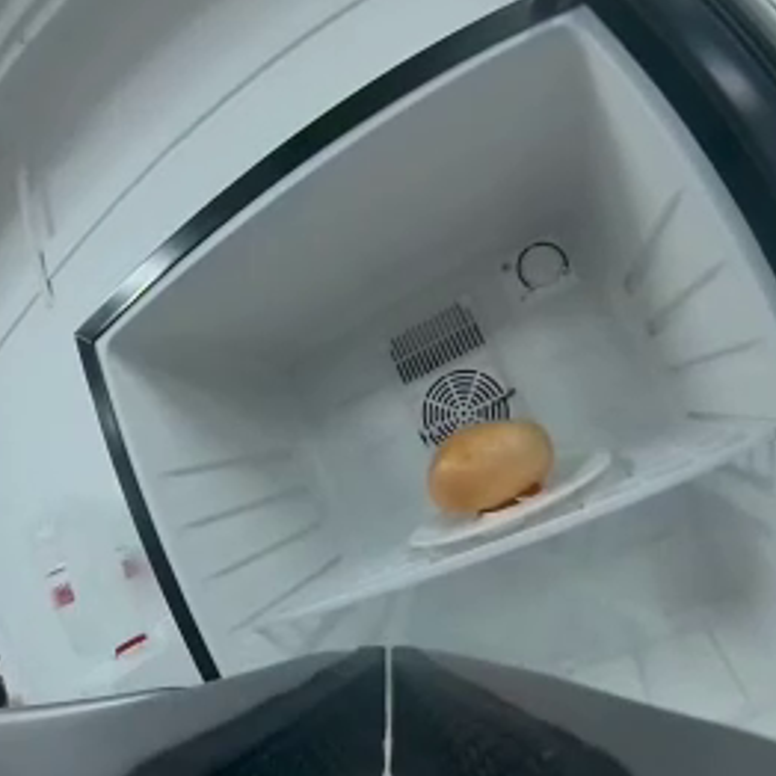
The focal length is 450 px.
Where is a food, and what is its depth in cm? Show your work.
Location: (487, 469)
Edges: (429, 478), (551, 453)
Size in pixels = √((551 − 429)² + (478 − 453)²) = 125 px
Actual size ≈ 8.7 cm
Distance from the camera = focal length × actual size / size in pixels = 450 × 8.7 / 125 = 31.3 cm
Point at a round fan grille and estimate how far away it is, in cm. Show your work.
Location: (460, 401)
Edges: (423, 414), (501, 386)
Size in pixels = √((501 − 423)² + (414 − 386)²) = 83 px
Actual size ≈ 7.8 cm
Distance from the camera = focal length × actual size / size in pixels = 450 × 7.8 / 83 = 42.3 cm
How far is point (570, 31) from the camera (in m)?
0.177
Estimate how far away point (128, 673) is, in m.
1.175
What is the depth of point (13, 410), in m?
1.419
